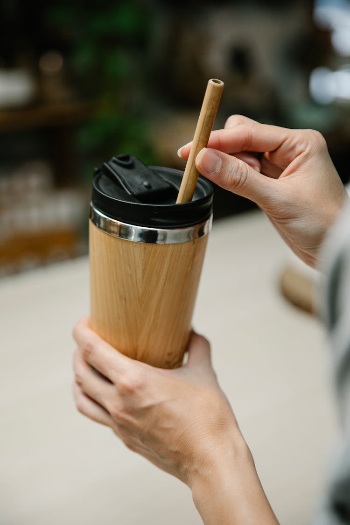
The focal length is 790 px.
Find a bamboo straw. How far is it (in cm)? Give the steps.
Location: (200, 138)
Edges: (181, 202), (216, 79)
Span in the image = √((216 − 181)² + (202 − 79)²) = 128 px
Actual span ≈ 9.2 cm
Depth = focal length × actual span / span in the image = 790 × 9.2 / 128 = 56.8 cm
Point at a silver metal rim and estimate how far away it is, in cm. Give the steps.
Location: (148, 232)
Edges: (93, 223), (206, 234)
Span in the image = √((206 − 93)² + (234 − 223)²) = 114 px
Actual span ≈ 8.1 cm
Depth = focal length × actual span / span in the image = 790 × 8.1 / 114 = 56.1 cm
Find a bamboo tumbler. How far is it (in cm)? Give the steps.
Location: (146, 259)
Edges: (136, 158), (149, 363)
Span in the image = √((149 − 136)² + (363 − 158)²) = 205 px
Actual span ≈ 15.3 cm
Depth = focal length × actual span / span in the image = 790 × 15.3 / 205 = 59.0 cm
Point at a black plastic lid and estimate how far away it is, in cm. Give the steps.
Location: (148, 194)
Edges: (92, 182), (211, 209)
Span in the image = √((211 − 92)² + (209 − 182)²) = 122 px
Actual span ≈ 9.0 cm
Depth = focal length × actual span / span in the image = 790 × 9.0 / 122 = 58.3 cm
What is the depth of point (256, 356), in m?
0.831
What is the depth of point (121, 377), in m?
0.603
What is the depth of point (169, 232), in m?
0.558
